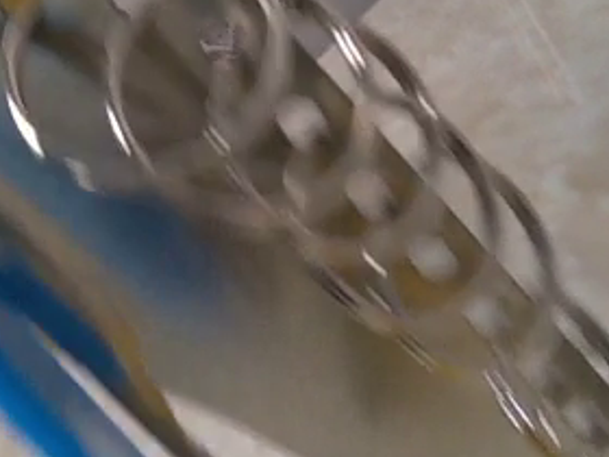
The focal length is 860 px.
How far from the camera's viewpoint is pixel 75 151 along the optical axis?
70 millimetres

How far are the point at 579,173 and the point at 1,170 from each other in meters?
0.417

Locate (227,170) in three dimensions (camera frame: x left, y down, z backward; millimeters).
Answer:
(7, -5, -76)

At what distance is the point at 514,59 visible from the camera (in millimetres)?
562

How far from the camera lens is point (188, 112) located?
73 millimetres

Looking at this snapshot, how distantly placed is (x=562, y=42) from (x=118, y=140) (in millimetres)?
515

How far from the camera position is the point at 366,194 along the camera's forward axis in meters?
0.079

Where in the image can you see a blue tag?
(22, 362)

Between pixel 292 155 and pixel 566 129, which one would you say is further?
pixel 566 129

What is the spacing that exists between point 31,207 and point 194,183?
0.014m

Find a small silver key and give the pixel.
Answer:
[196,449]

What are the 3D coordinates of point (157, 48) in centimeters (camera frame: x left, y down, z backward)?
(1.2, -1.5, -7.1)

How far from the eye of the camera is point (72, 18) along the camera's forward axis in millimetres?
69

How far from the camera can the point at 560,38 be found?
1.796 feet

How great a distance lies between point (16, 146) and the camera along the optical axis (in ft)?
0.228

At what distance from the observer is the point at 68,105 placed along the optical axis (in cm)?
7.0
